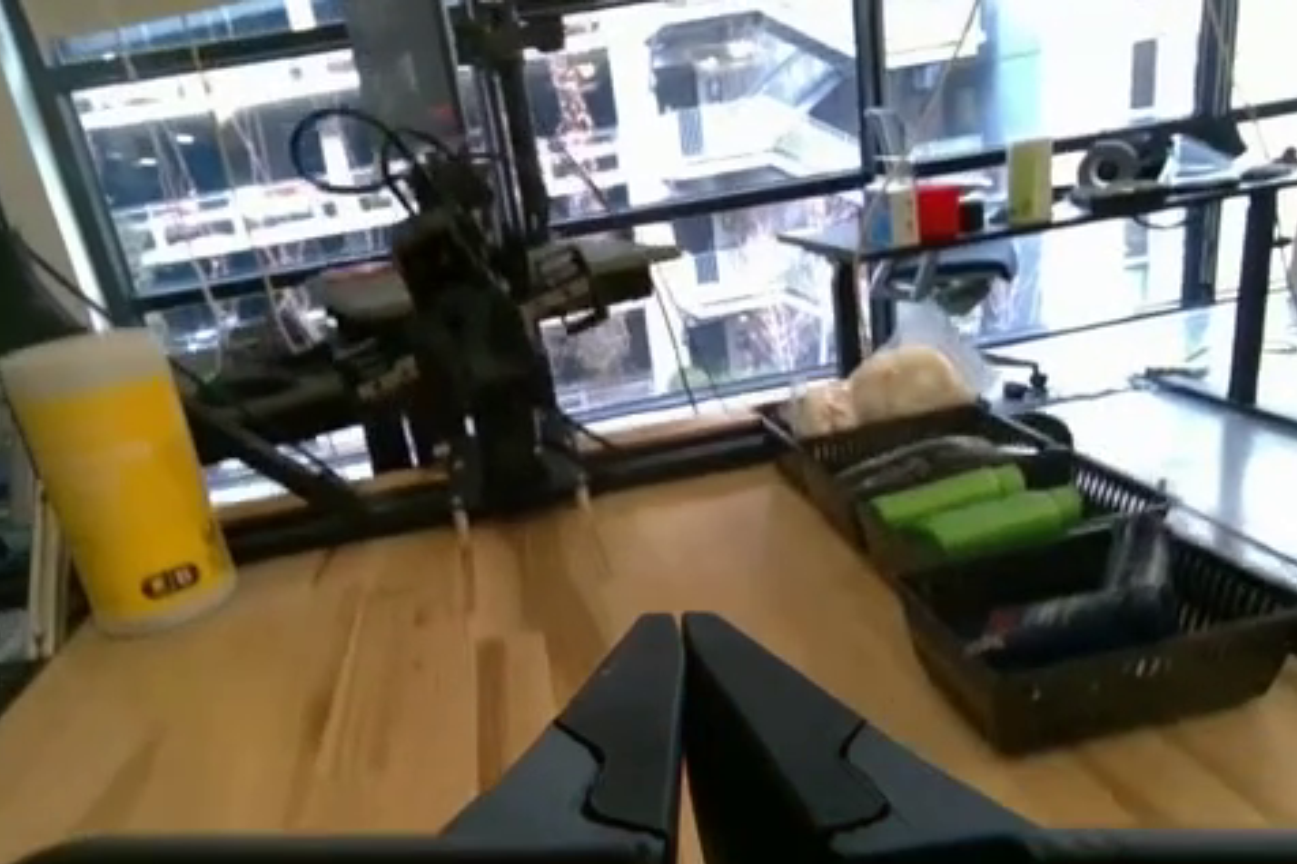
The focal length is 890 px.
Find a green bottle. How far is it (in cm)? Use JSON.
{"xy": [911, 505], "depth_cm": 54.6}
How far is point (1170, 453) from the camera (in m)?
2.712
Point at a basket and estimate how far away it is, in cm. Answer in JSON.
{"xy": [1137, 685], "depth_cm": 38.4}
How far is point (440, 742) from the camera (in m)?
0.477
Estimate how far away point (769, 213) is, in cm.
364.1
